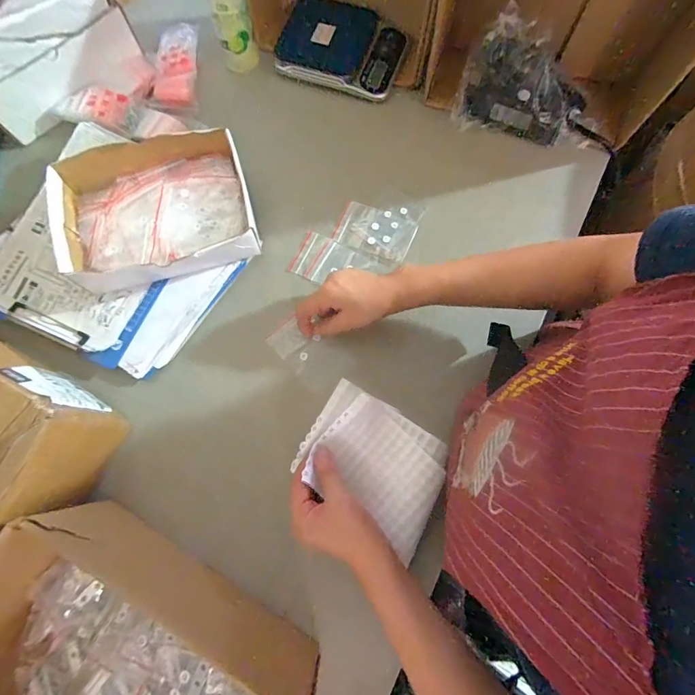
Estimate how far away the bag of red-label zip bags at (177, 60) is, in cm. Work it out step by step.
Edge pixels: (180, 23), (172, 107)
Real size ≈ 13.8 cm
Size in the image = √((180 − 172)² + (107 − 23)²) = 84 px
Focal length ≈ 380 px
Distance = focal length × real size / size in the image = 380 × 13.8 / 84 = 62.4 cm
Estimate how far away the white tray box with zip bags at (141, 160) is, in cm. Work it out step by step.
Edge pixels: (50, 234), (247, 185)
Real size ≈ 27.5 cm
Size in the image = √((247 − 50)² + (234 − 185)²) = 203 px
Distance = focal length × real size / size in the image = 380 × 27.5 / 203 = 51.5 cm
